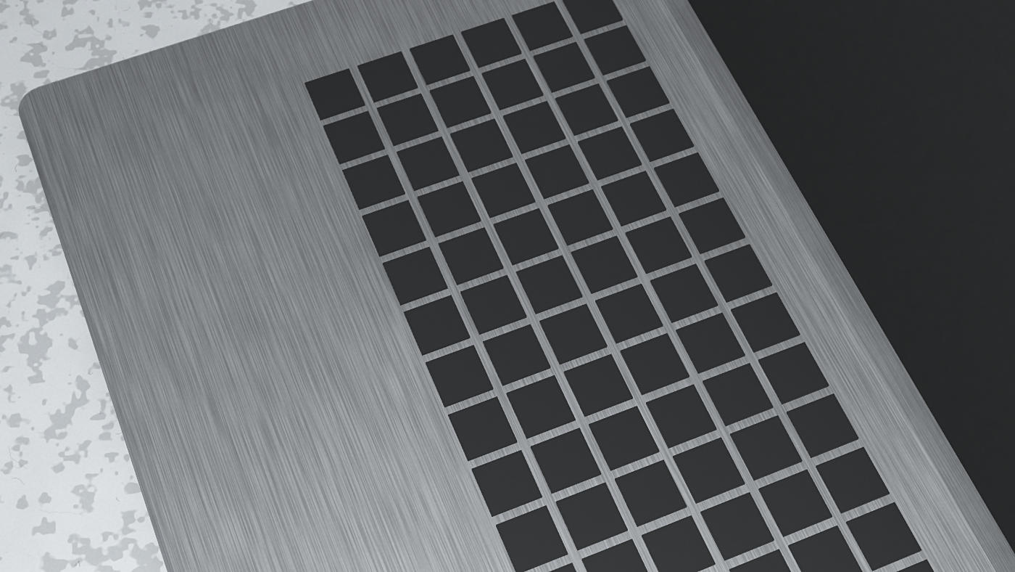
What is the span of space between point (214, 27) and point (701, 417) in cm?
22.6

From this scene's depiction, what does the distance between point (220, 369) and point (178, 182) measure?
0.232 ft

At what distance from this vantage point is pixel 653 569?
470mm

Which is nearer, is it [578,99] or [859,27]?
[859,27]

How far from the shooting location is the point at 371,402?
49.5cm

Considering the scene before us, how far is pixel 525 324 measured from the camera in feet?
1.669

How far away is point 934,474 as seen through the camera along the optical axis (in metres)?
0.484

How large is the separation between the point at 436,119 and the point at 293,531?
0.151 m

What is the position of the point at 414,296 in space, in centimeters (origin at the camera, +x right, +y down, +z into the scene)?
(-2.9, 0.3, 51.2)

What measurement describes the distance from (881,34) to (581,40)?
0.113 meters

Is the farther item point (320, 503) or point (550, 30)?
point (550, 30)

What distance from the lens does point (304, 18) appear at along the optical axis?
22.31 inches

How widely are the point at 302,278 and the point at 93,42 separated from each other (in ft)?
0.430

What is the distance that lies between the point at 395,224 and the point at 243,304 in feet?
0.180

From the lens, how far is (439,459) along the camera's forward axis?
48.6 centimetres

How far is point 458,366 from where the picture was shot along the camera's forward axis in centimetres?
50.0

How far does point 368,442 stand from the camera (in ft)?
1.604

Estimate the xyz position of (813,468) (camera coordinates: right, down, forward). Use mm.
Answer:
(91, 54, 485)

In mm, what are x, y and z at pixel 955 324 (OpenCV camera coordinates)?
(130, 11, 475)

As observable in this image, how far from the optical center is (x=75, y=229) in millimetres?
525
